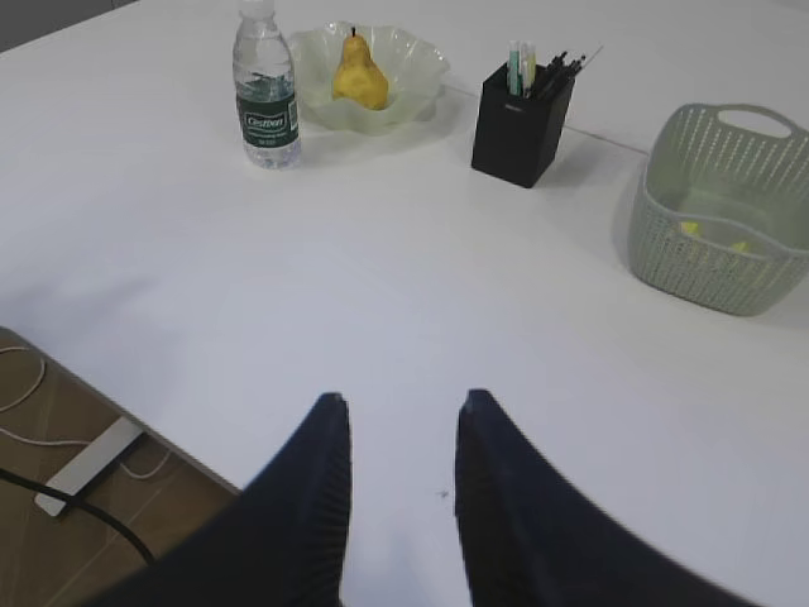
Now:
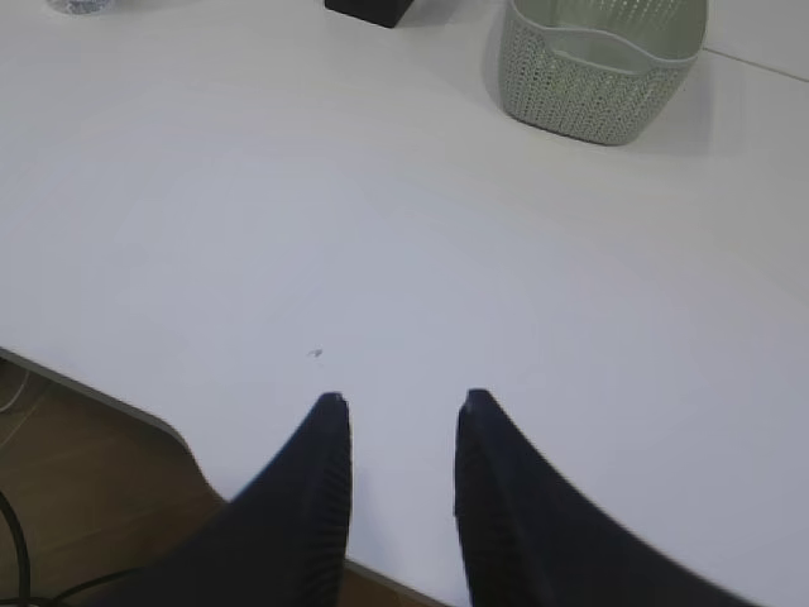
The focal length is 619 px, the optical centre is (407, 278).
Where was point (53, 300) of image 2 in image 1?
[234, 420]
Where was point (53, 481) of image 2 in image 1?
hidden
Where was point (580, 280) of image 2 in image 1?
[702, 454]
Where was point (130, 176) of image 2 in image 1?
[302, 314]
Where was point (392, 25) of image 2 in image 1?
[530, 186]
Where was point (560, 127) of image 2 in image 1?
[687, 295]
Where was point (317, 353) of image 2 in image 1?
[445, 497]
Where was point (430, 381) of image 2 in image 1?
hidden
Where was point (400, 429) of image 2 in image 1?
hidden
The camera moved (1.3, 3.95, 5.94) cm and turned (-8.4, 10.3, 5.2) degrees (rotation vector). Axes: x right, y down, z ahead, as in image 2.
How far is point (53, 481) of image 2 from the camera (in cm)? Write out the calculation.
Same point in image 1: hidden, so can't triangulate
Estimated depth ≈ 107.6 cm
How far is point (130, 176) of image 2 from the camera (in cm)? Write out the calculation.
Same point in image 1: (302, 314)
Lens distortion: small
Corrected for the turn = (302, 314) rotated by (8.4, -10.3, -5.2) degrees = (182, 238)
Parallax in y = 238 − 176 = 62 px
Pixels from centre = 238 − 278 = -40 px
Depth = (focal length × move down − pixels from centre × move ahead) / parallax = (619 × 3.95 − (-40) × 5.94) / 62 = (2445.05 − (-237.6)) / 62 = 2682.65 / 62 = 43.3 cm
